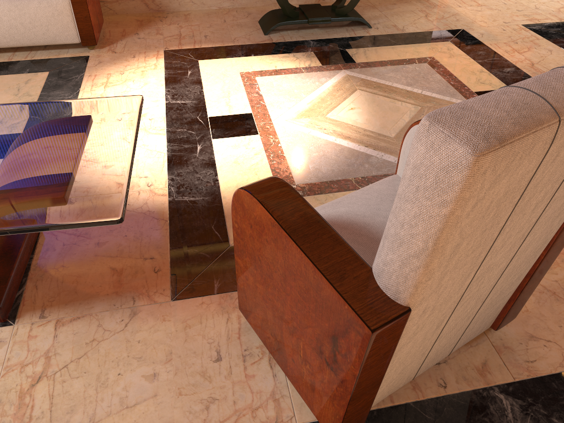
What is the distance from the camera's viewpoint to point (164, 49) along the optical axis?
346 cm

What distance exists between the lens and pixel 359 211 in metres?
1.45

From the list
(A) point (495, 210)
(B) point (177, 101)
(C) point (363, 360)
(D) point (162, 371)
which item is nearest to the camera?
(A) point (495, 210)

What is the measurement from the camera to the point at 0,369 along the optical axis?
1461 mm

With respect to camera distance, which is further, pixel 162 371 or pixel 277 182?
pixel 162 371

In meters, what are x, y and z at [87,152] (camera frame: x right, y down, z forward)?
(-0.60, -0.12, 1.51)

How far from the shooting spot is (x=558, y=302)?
5.48 ft

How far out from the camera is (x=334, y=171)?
89.7 inches

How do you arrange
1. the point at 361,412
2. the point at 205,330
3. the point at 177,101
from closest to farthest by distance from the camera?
the point at 361,412
the point at 205,330
the point at 177,101

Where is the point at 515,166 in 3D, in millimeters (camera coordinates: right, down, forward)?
(364, -40, 760)

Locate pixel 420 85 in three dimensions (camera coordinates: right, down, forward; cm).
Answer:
(86, -66, 301)

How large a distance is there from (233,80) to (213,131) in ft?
2.04

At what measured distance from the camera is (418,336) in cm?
110

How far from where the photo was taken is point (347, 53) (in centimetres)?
341

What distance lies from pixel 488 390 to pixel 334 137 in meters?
1.43

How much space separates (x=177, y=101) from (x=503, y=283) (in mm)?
2118

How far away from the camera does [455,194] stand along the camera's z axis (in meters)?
0.73

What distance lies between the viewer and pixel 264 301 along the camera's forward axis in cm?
134

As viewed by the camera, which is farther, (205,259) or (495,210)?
(205,259)

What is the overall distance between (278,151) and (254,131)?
0.75 ft

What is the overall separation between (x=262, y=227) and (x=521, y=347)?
96cm

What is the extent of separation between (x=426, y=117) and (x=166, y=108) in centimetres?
224

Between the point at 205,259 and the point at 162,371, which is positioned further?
the point at 205,259
